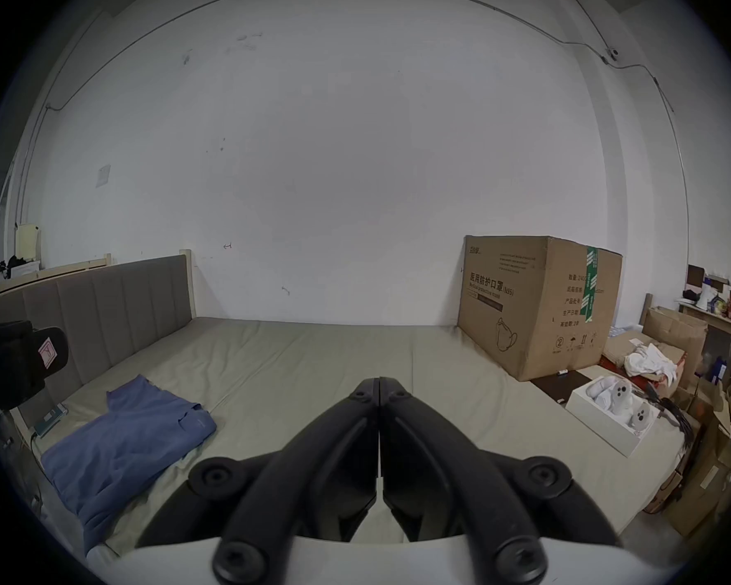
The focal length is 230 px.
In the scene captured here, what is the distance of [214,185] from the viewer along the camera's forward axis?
3.315 ft

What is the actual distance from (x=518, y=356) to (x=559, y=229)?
40.43 inches

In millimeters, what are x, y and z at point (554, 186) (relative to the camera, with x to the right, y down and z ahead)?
(1180, -661, 1049)

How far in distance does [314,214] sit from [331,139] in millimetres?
401

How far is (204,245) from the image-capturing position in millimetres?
1075

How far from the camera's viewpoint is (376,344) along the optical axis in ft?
3.155

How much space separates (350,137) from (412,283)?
2.666 ft

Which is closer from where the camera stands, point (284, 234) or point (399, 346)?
point (399, 346)

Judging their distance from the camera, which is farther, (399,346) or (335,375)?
(399,346)

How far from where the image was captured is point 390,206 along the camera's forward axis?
109.3 centimetres

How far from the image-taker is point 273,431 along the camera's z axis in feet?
1.484

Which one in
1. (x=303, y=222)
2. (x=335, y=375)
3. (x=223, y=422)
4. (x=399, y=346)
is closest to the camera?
(x=223, y=422)

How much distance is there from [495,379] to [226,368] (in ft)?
2.967

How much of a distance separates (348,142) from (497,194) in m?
0.849

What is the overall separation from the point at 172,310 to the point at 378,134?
4.456 ft

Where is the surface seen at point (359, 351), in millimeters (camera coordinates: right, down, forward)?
(-23, 228, 889)

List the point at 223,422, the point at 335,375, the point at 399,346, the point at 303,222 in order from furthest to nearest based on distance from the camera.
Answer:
1. the point at 303,222
2. the point at 399,346
3. the point at 335,375
4. the point at 223,422

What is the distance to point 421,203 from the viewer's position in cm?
109.5

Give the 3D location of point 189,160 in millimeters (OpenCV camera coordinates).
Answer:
(-1031, -746, 958)

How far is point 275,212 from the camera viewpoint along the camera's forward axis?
1.070m

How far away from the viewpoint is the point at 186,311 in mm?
1029

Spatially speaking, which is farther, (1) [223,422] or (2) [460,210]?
(2) [460,210]

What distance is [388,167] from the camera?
1.048 m
